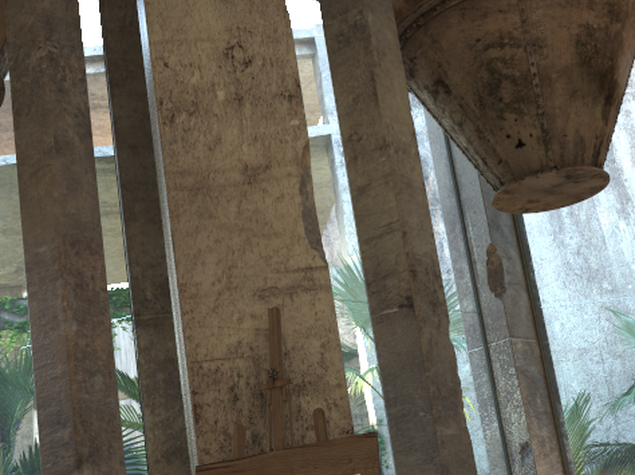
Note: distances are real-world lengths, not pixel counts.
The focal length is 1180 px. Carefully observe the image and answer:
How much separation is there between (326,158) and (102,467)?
42.5m

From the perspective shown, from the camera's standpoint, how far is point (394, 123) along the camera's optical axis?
6733mm

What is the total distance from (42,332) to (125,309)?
1482 inches

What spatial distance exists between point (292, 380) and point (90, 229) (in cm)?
249

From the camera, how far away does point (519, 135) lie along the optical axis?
8124 millimetres

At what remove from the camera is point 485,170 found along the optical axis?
27.6 ft

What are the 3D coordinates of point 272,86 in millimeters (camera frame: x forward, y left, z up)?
(5081, 194, 644)

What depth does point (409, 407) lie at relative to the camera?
623 centimetres

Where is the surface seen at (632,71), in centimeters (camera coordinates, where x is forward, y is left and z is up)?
(5372, -1401, 734)

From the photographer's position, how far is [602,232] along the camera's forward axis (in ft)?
171

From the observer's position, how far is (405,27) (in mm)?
8406

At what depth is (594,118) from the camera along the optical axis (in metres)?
8.17

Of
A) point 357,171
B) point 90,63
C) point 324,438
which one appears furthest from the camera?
point 90,63

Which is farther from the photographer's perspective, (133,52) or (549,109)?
(133,52)

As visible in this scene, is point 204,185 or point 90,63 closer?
point 204,185

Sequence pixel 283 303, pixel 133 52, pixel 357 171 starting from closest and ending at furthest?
pixel 283 303 → pixel 357 171 → pixel 133 52

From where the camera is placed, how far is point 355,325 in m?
46.3

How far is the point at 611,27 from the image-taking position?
817 centimetres

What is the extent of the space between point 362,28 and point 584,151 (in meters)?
2.11

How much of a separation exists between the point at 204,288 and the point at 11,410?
36.0m

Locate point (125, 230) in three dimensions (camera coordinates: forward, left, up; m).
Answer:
(8.50, 1.39, 0.05)

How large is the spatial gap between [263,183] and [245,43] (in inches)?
25.8

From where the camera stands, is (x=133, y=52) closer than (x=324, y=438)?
No
